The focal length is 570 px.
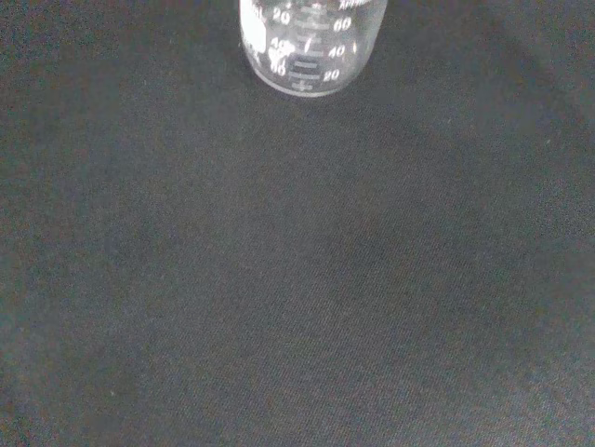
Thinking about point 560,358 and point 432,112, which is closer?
point 560,358

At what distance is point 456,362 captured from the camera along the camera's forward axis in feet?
0.598

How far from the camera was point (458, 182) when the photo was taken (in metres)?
0.209

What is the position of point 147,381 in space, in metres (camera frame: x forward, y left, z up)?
(0.170, 0.045, -0.047)

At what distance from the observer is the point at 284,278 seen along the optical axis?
18.7 centimetres

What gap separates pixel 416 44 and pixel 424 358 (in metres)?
0.126

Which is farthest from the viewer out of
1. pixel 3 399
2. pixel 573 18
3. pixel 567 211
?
pixel 573 18

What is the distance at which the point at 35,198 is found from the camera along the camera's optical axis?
0.189 metres

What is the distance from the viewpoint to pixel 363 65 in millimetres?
214

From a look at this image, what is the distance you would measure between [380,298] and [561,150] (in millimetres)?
96

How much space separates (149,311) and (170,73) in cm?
9.1

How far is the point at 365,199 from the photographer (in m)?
0.202

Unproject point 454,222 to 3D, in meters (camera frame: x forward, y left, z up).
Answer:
(0.202, -0.055, 0.001)

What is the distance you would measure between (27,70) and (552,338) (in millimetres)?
205

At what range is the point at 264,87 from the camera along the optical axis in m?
0.216

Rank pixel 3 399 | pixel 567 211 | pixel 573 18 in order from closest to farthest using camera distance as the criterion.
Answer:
pixel 3 399 < pixel 567 211 < pixel 573 18

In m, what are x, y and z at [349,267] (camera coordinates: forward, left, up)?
(0.191, -0.017, -0.015)

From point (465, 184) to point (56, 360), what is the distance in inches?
5.85

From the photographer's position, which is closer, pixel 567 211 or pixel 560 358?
pixel 560 358

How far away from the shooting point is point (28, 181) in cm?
19.1

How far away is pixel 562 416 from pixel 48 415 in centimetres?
15.5

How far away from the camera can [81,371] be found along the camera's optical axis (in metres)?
0.169
